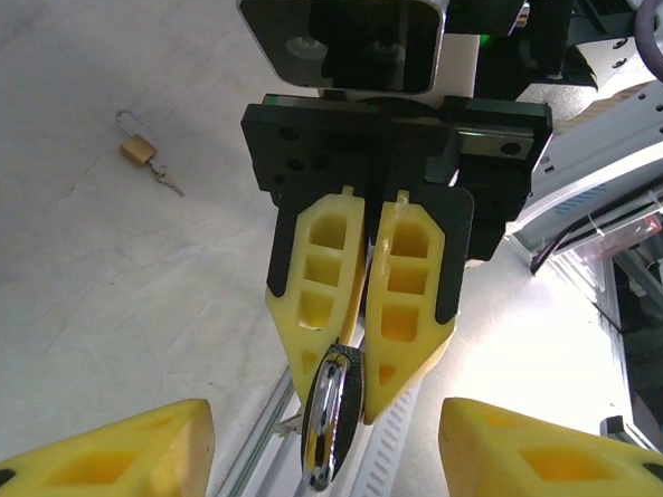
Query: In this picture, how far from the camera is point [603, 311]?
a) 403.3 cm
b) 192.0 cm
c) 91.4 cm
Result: c
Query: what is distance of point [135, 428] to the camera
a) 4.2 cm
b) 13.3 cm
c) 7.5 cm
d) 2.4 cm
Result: c
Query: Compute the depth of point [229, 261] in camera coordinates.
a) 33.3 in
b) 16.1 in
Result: b
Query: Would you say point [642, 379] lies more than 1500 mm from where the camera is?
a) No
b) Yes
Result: b
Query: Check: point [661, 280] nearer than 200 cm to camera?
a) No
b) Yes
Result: b
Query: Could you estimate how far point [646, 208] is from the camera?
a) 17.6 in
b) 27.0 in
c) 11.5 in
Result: b
